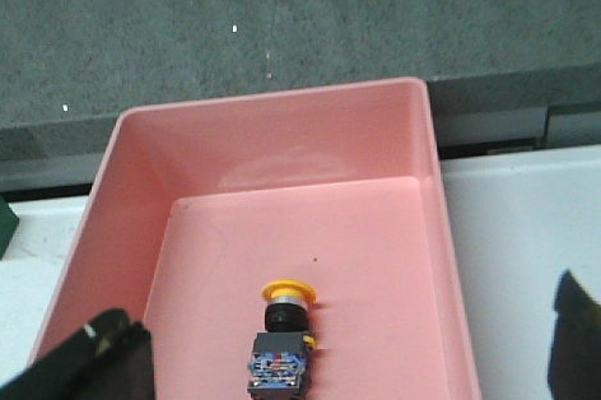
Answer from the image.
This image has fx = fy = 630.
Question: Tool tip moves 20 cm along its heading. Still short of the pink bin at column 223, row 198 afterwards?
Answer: Yep.

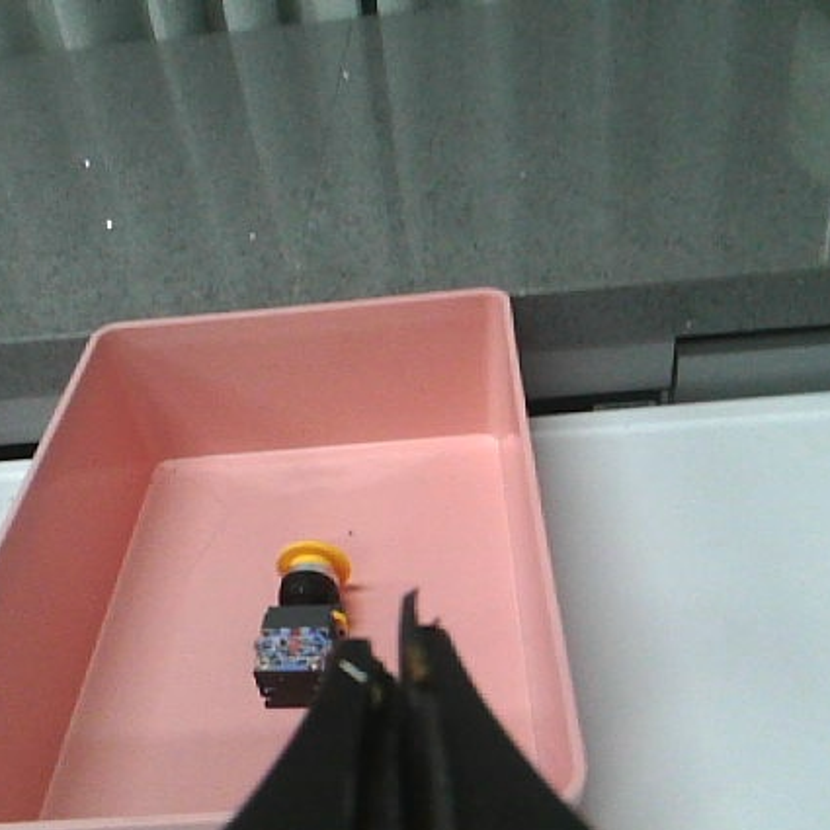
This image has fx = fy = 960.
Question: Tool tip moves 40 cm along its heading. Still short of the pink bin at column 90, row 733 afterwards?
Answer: Nope.

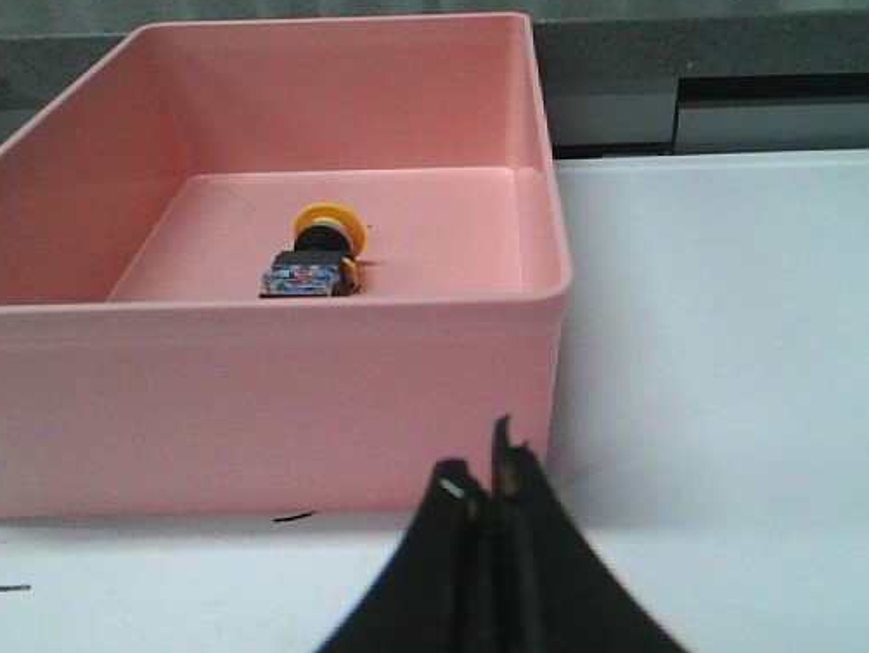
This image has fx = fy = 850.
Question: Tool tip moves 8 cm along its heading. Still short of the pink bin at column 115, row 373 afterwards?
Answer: Yep.

